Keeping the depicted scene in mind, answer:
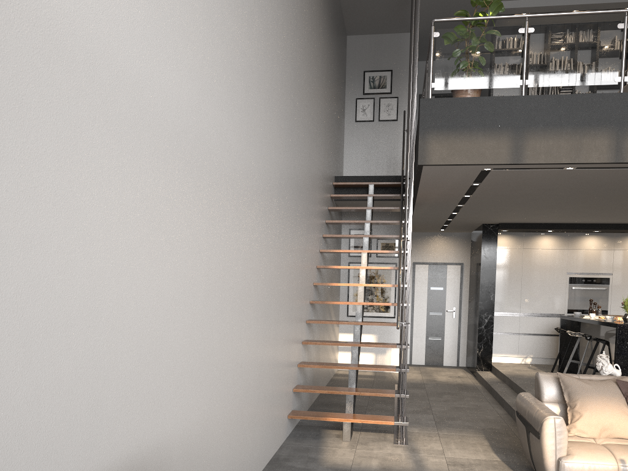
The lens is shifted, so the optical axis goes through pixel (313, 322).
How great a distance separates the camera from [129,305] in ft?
6.88

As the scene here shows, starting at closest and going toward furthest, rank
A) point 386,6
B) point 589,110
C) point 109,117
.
point 109,117
point 589,110
point 386,6

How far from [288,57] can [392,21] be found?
204 inches

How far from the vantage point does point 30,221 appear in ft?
4.98

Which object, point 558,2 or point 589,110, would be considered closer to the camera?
point 589,110

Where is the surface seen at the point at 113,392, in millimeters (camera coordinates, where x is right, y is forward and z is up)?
(-745, 1998, -260)

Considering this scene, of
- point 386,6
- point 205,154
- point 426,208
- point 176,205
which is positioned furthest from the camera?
point 386,6

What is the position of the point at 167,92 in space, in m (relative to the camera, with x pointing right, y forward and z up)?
(-0.65, 2.37, 1.02)

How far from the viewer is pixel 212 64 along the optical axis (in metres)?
2.91

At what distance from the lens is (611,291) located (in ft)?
30.2

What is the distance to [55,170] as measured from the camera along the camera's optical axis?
5.31ft

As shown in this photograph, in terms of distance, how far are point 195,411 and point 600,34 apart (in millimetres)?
4769

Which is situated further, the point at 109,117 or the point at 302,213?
the point at 302,213

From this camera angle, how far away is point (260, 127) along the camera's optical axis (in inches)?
155

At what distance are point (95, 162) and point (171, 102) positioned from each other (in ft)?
2.41

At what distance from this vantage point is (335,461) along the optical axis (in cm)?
461

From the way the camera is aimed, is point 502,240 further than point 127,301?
Yes

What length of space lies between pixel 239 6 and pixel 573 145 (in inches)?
123

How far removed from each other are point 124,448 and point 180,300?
78cm

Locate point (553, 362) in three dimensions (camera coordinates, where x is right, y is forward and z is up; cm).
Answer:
(421, 943, -69)

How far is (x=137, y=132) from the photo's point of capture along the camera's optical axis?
211 cm

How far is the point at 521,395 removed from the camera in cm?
458

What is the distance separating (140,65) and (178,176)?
522 mm
